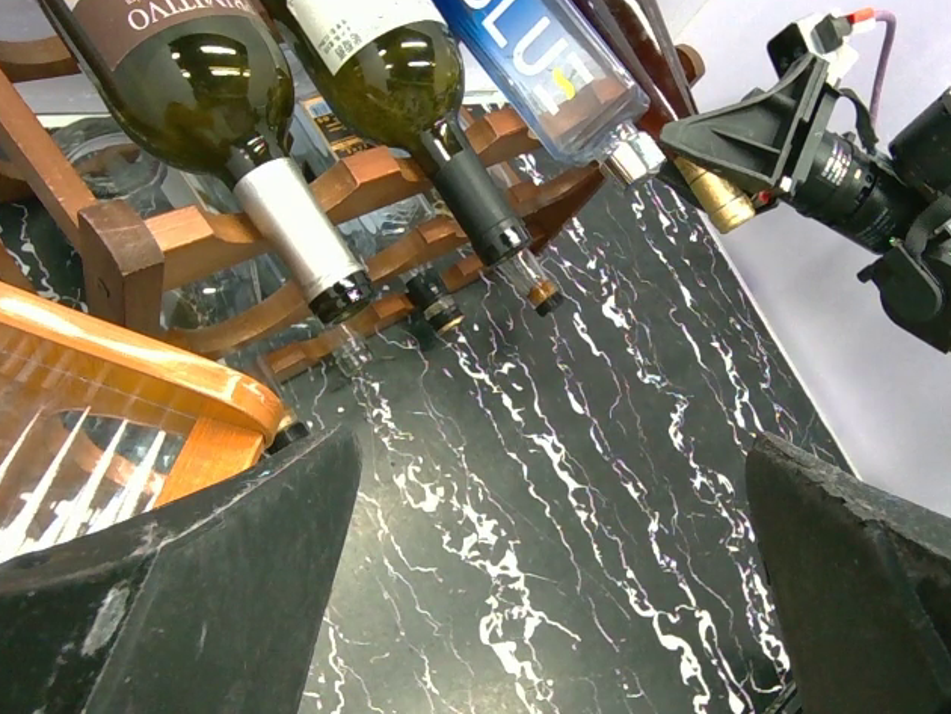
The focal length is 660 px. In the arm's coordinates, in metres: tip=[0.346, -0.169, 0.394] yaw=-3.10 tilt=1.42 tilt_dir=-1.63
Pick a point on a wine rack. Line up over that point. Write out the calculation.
Wine rack: at (153, 254)
Spot straight below the gripper: (258, 624)
Offset right in the image: about -0.099 m
Offset up in the image: about 0.091 m
Image right, in the arm's axes = (cos(yaw), sin(yaw)) = (cos(-3.10), sin(-3.10)) = (-0.999, -0.042)
Image up, in the arm's axes = (-sin(yaw), cos(yaw)) = (0.042, -0.999)
Move = offset right * image right + offset up * image up = -0.099 * (-0.999, -0.042) + 0.091 * (0.042, -0.999) = (0.103, -0.087) m
Goal = tip + move = (0.346, -0.169) + (0.103, -0.087) = (0.449, -0.256) m
Length of the move = sqrt(0.103^2 + (-0.087)^2) = 0.135 m
Lined up to begin with (within 0.02 m)? 0.135 >= 0.02, so no
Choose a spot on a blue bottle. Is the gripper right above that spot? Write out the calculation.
Blue bottle: at (544, 56)
Spot straight below the gripper: (258, 624)
Offset right in the image: about 0.042 m
Offset up in the image: about 0.259 m
Image right, in the arm's axes = (cos(yaw), sin(yaw)) = (cos(-3.10), sin(-3.10)) = (-0.999, -0.042)
Image up, in the arm's axes = (-sin(yaw), cos(yaw)) = (0.042, -0.999)
Move = offset right * image right + offset up * image up = 0.042 * (-0.999, -0.042) + 0.259 * (0.042, -0.999) = (-0.031, -0.261) m
Goal = tip + move = (0.346, -0.169) + (-0.031, -0.261) = (0.315, -0.430) m
Length of the move = sqrt((-0.031)^2 + (-0.261)^2) = 0.263 m
Lined up (within 0.02 m)? 0.263 >= 0.02, so no
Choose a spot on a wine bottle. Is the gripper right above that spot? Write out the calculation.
Wine bottle: at (646, 53)
Spot straight below the gripper: (258, 624)
Offset right in the image: about 0.127 m
Offset up in the image: about 0.335 m
Image right, in the arm's axes = (cos(yaw), sin(yaw)) = (cos(-3.10), sin(-3.10)) = (-0.999, -0.042)
Image up, in the arm's axes = (-sin(yaw), cos(yaw)) = (0.042, -0.999)
Move = offset right * image right + offset up * image up = 0.127 * (-0.999, -0.042) + 0.335 * (0.042, -0.999) = (-0.113, -0.340) m
Goal = tip + move = (0.346, -0.169) + (-0.113, -0.340) = (0.233, -0.509) m
Length of the move = sqrt((-0.113)^2 + (-0.340)^2) = 0.358 m
Lined up (within 0.02 m)? 0.358 >= 0.02, so no
